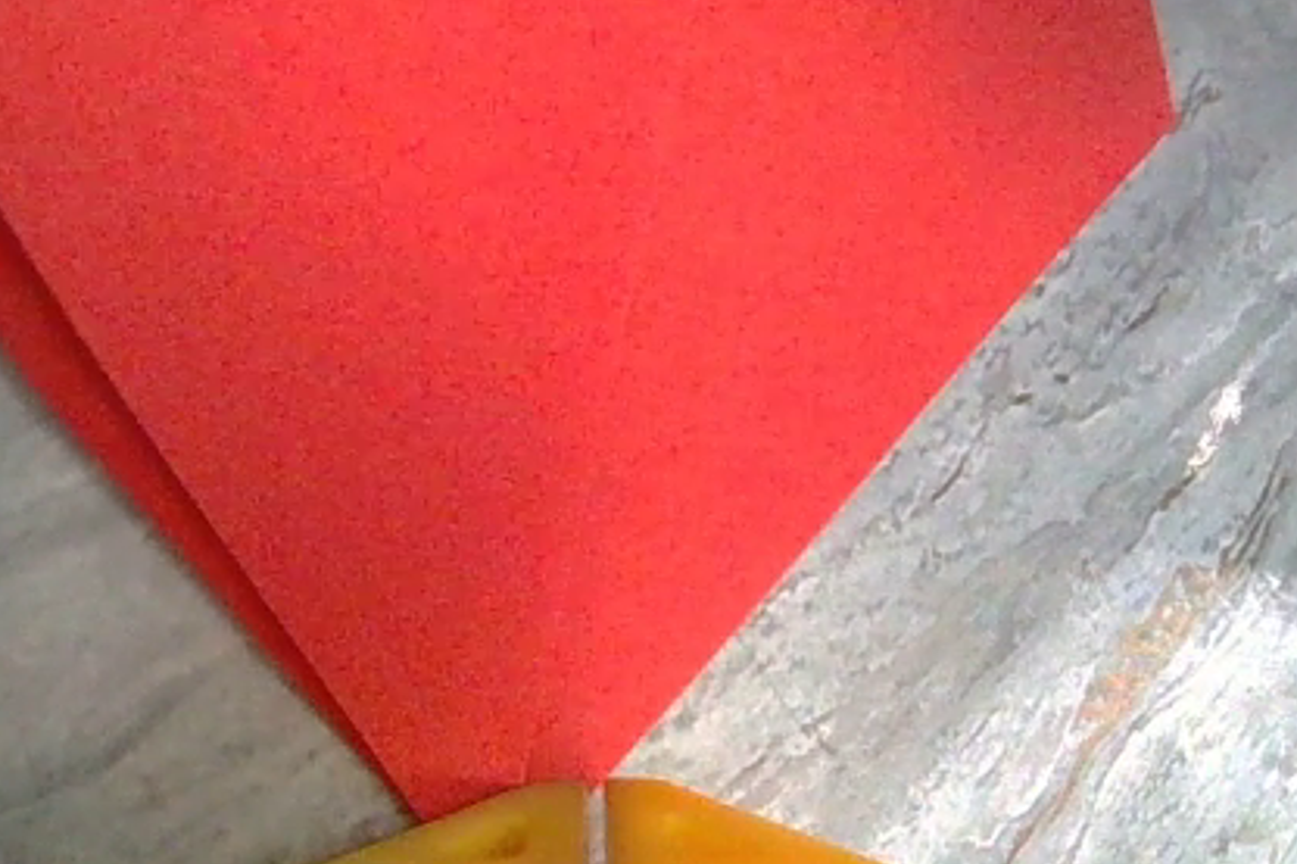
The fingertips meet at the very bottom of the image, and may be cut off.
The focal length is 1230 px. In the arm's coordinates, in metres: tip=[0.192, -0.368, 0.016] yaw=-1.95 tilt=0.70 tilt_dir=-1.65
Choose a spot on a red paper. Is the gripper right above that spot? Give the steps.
Red paper: at (528, 82)
Spot straight below the gripper: (578, 839)
Gap right in the picture ≈ -0.005 m
Gap up in the picture ≈ 0.057 m
Picture right, in the arm's axes = (cos(yaw), sin(yaw)) = (cos(-1.95), sin(-1.95)) = (-0.370, -0.929)
Picture up, in the arm's axes = (-sin(yaw), cos(yaw)) = (0.929, -0.370)
Move = gap right * picture right + gap up * picture up = -0.005 * (-0.370, -0.929) + 0.057 * (0.929, -0.370) = (0.055, -0.016) m
New position = tip + move = (0.192, -0.368) + (0.055, -0.016) = (0.247, -0.384) m
Length of the move = sqrt(0.055^2 + (-0.016)^2) = 0.057 m
Lined up (within 0.02 m)? 0.057 >= 0.02, so no
